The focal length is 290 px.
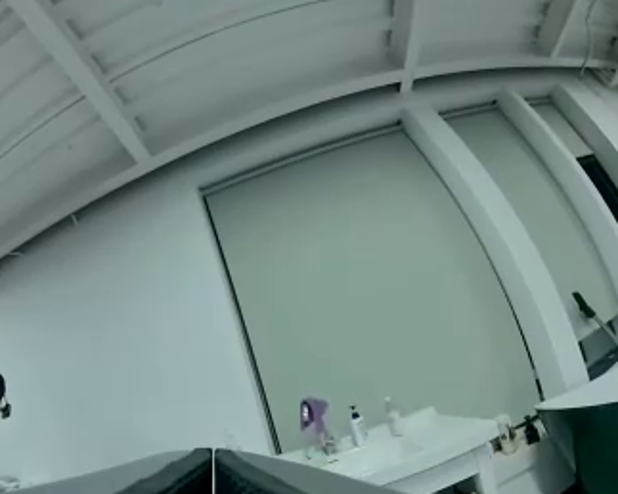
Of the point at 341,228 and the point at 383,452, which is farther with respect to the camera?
the point at 341,228

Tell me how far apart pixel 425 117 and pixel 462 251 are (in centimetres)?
93.7

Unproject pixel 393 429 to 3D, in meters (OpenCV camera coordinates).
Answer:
(0.402, 0.744, 1.104)

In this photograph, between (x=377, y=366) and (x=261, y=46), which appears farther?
(x=261, y=46)

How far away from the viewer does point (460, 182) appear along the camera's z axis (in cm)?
184.6

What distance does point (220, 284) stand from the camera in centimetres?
146.5

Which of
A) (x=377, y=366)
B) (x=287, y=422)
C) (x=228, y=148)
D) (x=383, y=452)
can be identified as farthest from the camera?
(x=228, y=148)

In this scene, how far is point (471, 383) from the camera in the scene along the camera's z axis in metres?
1.432

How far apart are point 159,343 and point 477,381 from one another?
1729 millimetres

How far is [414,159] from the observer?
2.065 meters

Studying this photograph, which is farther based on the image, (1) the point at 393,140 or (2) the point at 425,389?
(1) the point at 393,140

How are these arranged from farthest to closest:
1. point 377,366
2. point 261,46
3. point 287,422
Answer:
point 261,46, point 377,366, point 287,422

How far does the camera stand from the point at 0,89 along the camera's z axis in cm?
93.6

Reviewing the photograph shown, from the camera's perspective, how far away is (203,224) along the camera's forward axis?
64.59 inches

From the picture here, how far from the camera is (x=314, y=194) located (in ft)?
6.332

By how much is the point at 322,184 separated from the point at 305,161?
0.231 metres

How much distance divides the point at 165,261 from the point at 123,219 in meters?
0.524

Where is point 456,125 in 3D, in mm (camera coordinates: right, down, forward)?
(1138, -930, 2225)

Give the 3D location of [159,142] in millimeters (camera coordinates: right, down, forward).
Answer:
(-925, -728, 1717)

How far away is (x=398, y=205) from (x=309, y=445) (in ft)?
4.867

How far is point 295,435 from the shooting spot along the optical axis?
1283 millimetres

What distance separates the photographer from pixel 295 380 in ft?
4.639

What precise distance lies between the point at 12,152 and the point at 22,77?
20.97 inches
